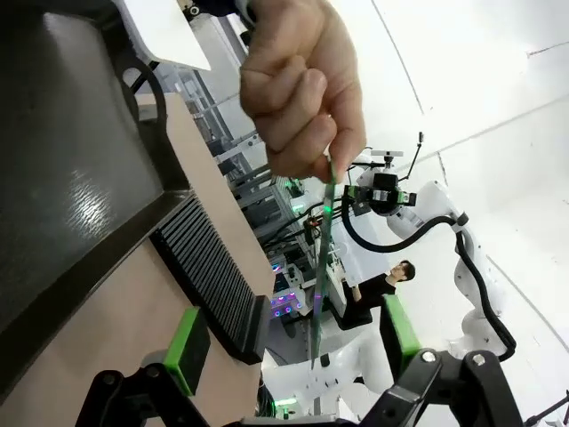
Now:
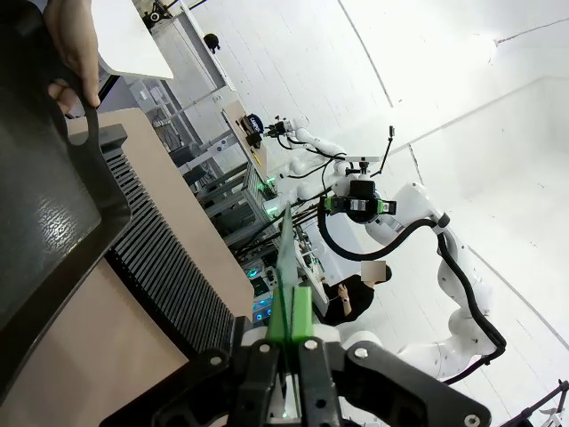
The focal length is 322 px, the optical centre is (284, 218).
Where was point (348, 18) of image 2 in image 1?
[384, 23]
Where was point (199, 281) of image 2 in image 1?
[229, 263]
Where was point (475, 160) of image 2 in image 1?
[502, 172]
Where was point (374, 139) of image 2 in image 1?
[403, 143]
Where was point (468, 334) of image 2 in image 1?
[480, 333]
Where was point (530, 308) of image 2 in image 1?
[545, 324]
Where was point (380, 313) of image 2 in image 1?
hidden
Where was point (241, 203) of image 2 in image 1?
[268, 199]
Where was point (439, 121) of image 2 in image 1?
[469, 131]
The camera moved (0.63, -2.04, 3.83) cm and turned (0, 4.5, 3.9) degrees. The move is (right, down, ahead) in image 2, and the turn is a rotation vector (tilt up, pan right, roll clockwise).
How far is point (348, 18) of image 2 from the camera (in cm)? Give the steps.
Same point in image 1: (384, 23)
Lens distortion: too large to triangulate
Depth ≈ 347.1 cm
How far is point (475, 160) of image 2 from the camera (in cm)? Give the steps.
Same point in image 1: (502, 172)
Lens distortion: too large to triangulate
Depth ≈ 431.7 cm
